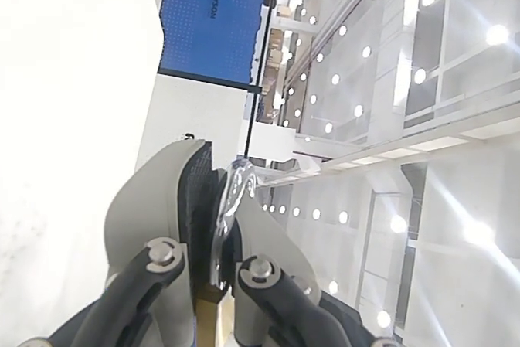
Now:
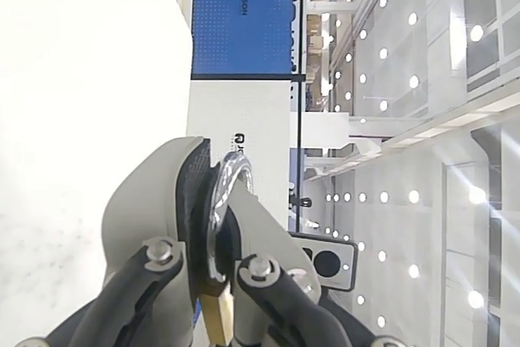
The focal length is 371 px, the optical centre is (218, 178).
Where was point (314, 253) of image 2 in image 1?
hidden
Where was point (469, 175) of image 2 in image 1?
[394, 204]
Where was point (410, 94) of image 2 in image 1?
[353, 122]
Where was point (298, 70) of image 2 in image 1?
[255, 82]
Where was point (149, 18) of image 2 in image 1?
[129, 18]
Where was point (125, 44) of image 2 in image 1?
[104, 42]
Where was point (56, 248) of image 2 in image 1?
[11, 238]
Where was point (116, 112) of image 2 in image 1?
[85, 108]
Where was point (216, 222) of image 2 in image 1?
moved
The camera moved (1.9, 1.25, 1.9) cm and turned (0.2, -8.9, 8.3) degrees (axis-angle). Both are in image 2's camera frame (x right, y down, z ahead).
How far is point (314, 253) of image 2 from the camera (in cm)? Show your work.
Same point in image 1: hidden, so can't triangulate
Depth by eye ≈ 24.6 cm
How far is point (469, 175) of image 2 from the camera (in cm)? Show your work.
Same point in image 1: (394, 204)
Lens distortion: too large to triangulate
Depth by eye ≈ 464.5 cm
